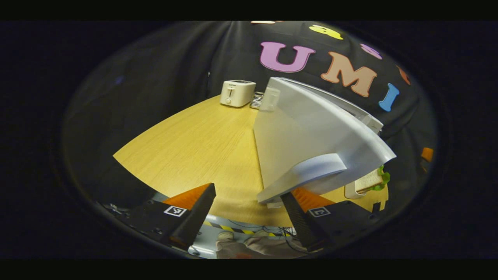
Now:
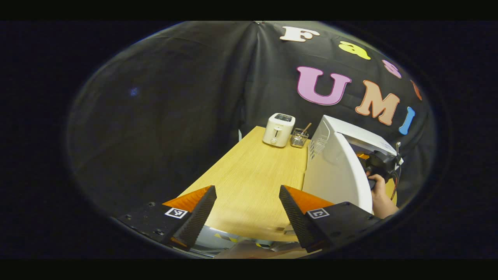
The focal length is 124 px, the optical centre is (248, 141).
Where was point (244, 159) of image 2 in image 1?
[193, 113]
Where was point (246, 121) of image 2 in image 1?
[212, 90]
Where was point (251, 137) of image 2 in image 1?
[210, 101]
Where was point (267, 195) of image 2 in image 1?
[203, 141]
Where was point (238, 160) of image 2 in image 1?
[188, 114]
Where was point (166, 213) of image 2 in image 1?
on the gripper
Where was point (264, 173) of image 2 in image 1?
[208, 124]
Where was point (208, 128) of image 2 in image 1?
[169, 91]
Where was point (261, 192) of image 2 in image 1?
[198, 139]
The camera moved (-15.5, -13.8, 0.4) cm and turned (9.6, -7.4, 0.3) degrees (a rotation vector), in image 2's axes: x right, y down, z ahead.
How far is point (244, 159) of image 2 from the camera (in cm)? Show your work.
In image 1: (193, 113)
Lens distortion: too large to triangulate
Depth ≈ 53.9 cm
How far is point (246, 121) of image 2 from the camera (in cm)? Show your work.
In image 1: (212, 90)
Lens distortion: too large to triangulate
Depth ≈ 88.5 cm
